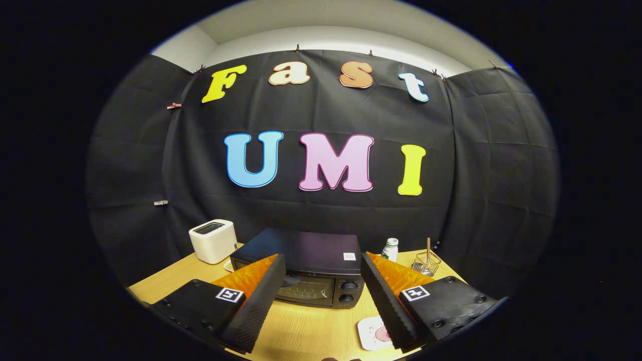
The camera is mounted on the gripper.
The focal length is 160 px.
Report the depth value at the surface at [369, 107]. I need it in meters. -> 0.757 m
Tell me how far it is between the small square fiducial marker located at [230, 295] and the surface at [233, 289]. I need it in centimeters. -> 1.5 cm
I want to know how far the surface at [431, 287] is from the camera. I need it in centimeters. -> 6.1 cm
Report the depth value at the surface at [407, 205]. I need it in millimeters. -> 815 mm
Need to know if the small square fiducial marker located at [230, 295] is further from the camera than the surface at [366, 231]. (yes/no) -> No
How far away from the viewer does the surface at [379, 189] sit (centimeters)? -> 79.8 cm
